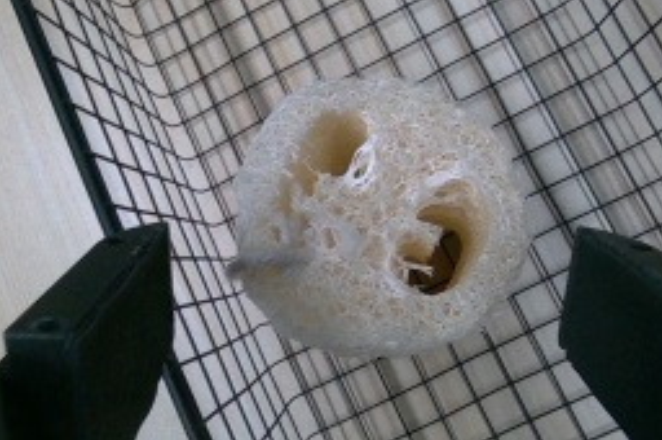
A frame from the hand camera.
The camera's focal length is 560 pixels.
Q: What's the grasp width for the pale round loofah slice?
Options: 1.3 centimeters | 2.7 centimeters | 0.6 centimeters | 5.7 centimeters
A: 5.7 centimeters
